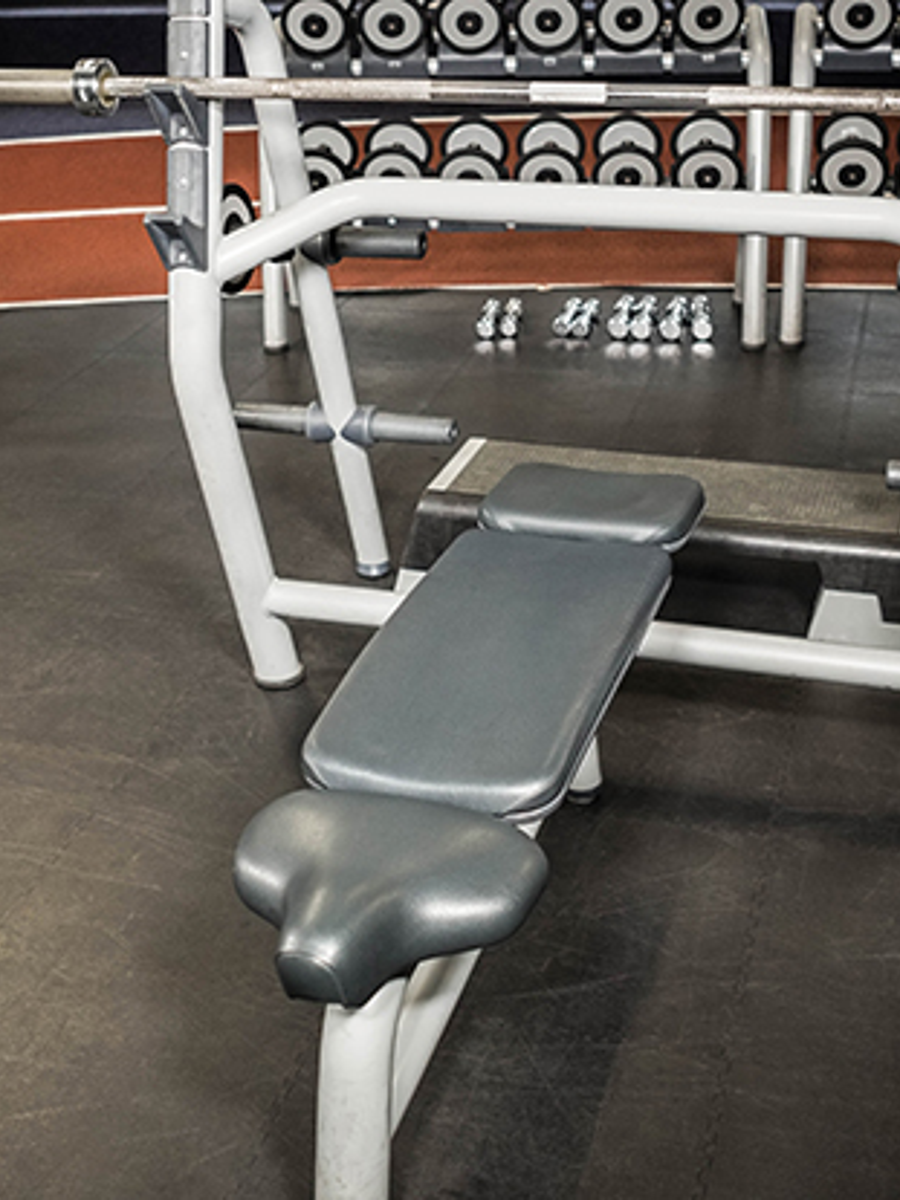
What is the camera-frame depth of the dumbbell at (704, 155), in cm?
393.4
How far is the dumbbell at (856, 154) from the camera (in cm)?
382.4
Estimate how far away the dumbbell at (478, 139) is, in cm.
403.7
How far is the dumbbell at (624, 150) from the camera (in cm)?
398.8
